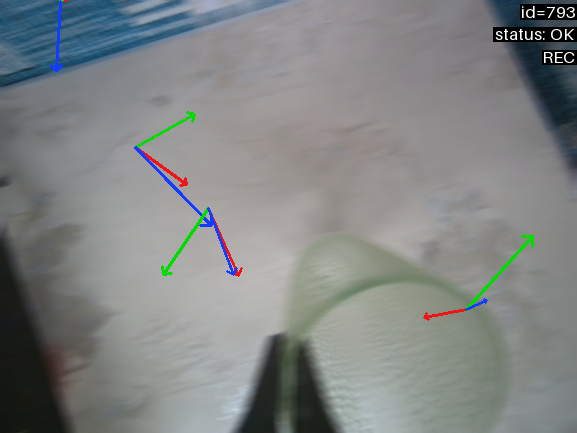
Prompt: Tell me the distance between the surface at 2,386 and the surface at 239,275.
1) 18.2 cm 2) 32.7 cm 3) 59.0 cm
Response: 1) 18.2 cm

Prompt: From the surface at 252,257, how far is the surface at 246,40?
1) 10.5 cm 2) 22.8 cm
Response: 2) 22.8 cm

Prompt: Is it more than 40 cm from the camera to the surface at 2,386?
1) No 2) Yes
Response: 1) No

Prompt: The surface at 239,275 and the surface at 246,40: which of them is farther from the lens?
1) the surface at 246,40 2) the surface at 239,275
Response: 1) the surface at 246,40

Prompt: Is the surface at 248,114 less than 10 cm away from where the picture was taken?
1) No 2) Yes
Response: 1) No

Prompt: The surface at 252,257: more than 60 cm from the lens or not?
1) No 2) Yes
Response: 1) No

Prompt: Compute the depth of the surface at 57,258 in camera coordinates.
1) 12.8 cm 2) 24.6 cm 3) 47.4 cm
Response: 2) 24.6 cm

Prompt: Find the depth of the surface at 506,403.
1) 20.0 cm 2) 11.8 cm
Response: 1) 20.0 cm

